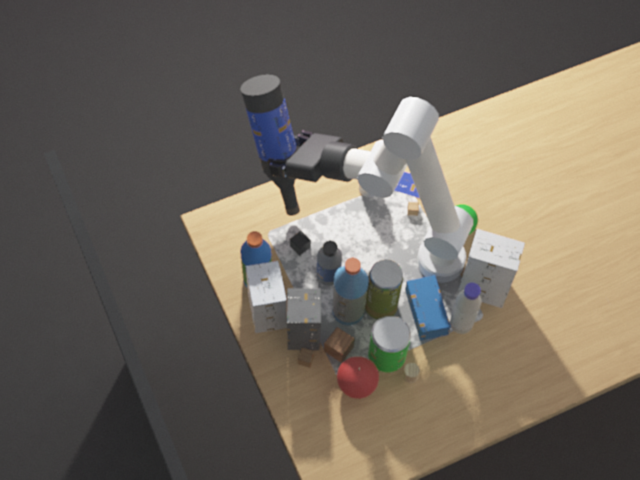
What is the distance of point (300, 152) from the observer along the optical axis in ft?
6.435

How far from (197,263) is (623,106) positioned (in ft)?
3.890

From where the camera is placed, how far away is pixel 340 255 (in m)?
1.995

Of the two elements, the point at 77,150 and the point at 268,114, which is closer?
the point at 268,114

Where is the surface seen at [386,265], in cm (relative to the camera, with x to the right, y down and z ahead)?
(12.5, 4.8, 192.2)

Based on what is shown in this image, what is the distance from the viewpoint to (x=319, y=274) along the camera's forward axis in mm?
2039

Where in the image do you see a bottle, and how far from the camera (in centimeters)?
[328,262], 198.5 centimeters

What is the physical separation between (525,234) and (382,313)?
1.217 ft

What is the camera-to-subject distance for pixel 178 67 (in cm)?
310.5

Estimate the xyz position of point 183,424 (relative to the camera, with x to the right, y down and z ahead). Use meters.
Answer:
(-0.343, 0.464, 2.560)

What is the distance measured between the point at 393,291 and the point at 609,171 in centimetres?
62.1

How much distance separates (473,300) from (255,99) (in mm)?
555

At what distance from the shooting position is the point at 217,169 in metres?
2.929

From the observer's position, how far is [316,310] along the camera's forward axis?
1892 mm

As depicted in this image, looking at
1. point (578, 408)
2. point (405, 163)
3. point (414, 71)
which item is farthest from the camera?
point (414, 71)

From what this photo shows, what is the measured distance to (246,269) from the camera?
76.18 inches

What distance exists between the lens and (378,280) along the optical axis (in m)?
1.907

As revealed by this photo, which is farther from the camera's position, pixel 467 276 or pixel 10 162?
pixel 10 162
